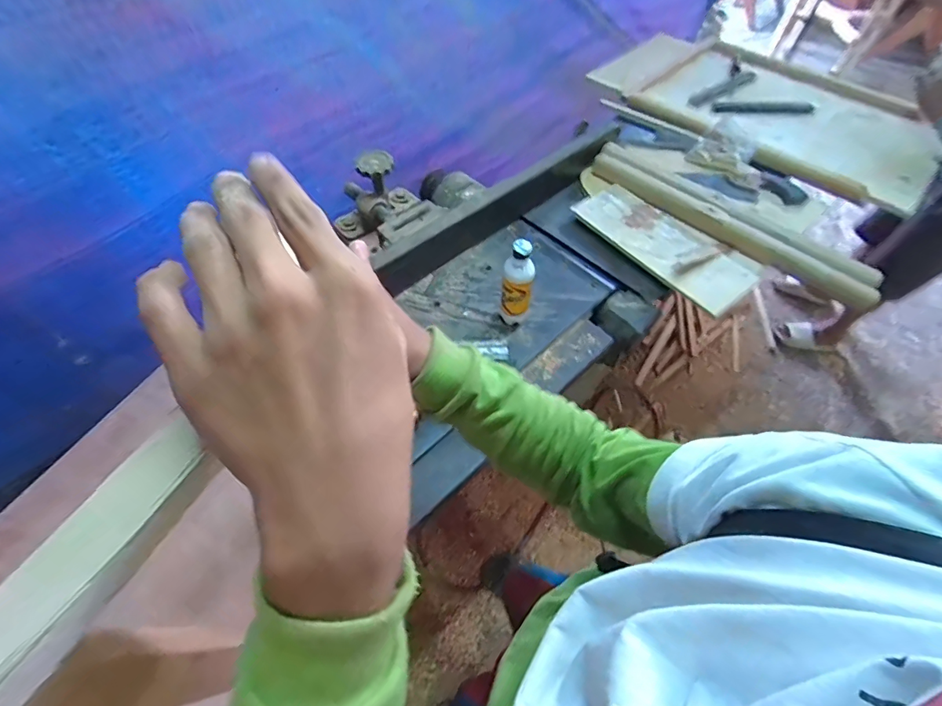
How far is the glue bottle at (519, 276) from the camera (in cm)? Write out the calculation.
Edges: (522, 238), (513, 325)
Real size ~ 16.3 cm
Size in the image = sqrt((522 - 513)**2 + (325 - 238)**2) = 87 px
Focal length ~ 430 px
Depth = focal length * real size / size in the image = 430 * 16.3 / 87 = 80.6 cm
